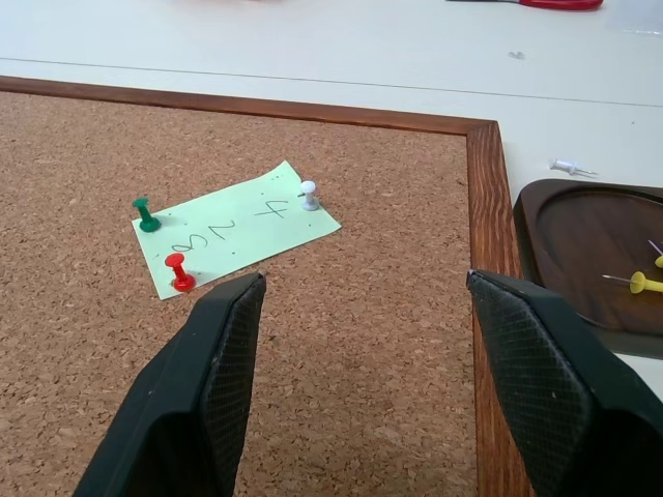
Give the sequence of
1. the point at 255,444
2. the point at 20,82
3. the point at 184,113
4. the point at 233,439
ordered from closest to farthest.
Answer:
the point at 233,439, the point at 255,444, the point at 184,113, the point at 20,82

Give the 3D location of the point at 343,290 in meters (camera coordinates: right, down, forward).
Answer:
(0.006, 0.015, 0.146)

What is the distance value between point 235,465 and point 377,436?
48 mm

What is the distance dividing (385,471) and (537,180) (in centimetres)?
17.3

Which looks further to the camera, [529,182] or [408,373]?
[529,182]

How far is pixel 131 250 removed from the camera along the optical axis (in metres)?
0.162

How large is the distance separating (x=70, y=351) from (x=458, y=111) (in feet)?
0.822

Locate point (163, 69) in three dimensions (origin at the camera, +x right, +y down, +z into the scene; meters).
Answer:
(-0.128, -0.140, 0.316)

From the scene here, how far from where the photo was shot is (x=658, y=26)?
39.0cm

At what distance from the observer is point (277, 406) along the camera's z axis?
0.115 m

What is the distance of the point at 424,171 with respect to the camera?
20.0 centimetres

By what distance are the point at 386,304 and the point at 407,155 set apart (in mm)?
99

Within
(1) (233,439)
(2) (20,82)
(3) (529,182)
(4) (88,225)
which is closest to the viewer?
(1) (233,439)

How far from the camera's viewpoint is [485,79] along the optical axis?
0.997 feet

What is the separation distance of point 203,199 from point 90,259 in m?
0.053

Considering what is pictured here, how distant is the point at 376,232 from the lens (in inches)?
6.62

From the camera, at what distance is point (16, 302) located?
14.3 cm

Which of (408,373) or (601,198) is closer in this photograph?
(408,373)

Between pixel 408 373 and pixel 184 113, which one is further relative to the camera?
pixel 184 113

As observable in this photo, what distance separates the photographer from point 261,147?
21.7cm

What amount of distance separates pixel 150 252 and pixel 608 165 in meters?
0.239

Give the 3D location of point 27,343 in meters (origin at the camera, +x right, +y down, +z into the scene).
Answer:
(-0.097, 0.031, 0.131)

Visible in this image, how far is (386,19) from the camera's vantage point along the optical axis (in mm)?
404
